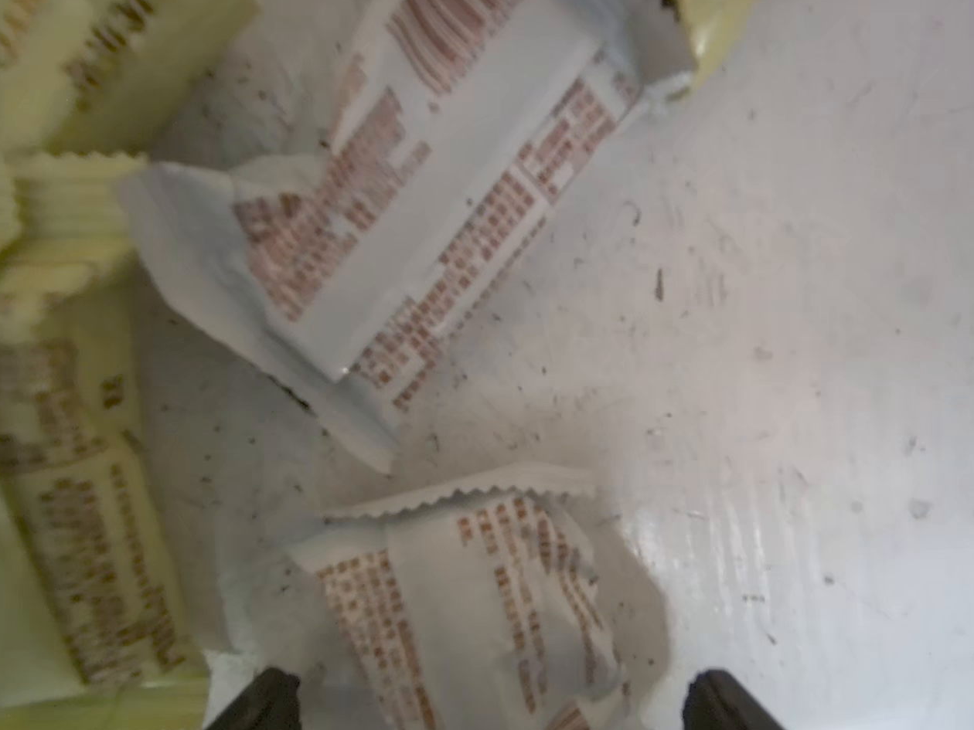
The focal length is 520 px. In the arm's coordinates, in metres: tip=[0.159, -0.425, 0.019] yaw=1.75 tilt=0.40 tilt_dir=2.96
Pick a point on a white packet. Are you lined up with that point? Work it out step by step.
White packet: at (481, 623)
Where the gripper would land: (498, 695)
Offset right in the picture ≈ -0.004 m
Offset up in the picture ≈ 0.019 m
Picture right, in the arm's axes = (cos(yaw), sin(yaw)) = (cos(1.75), sin(1.75)) = (-0.178, 0.984)
Picture up, in the arm's axes = (-sin(yaw), cos(yaw)) = (-0.984, -0.178)
Move = offset right × picture right + offset up × picture up = -0.004 × (-0.178, 0.984) + 0.019 × (-0.984, -0.178) = (-0.018, -0.007) m
Goal = tip + move = (0.159, -0.425) + (-0.018, -0.007) = (0.141, -0.432) m
Length of the move = √((-0.018)² + (-0.007)²) = 0.019 m
Lined up (within 0.02 m)? 0.019 < 0.02, so yes
